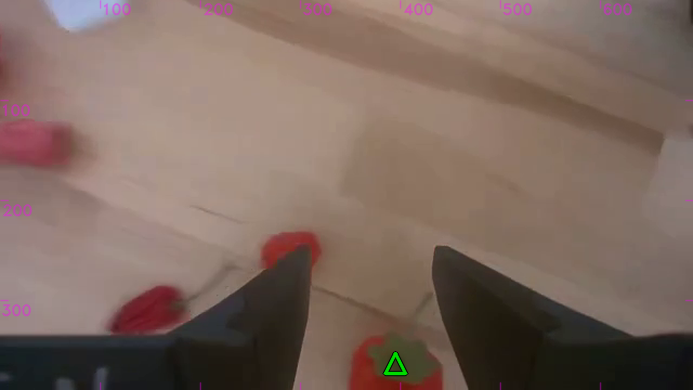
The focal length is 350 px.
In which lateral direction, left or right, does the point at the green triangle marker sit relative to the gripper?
Right

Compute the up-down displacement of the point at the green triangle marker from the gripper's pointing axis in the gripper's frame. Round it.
8 cm down

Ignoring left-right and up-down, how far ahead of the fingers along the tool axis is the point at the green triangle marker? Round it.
Roughly 3 cm

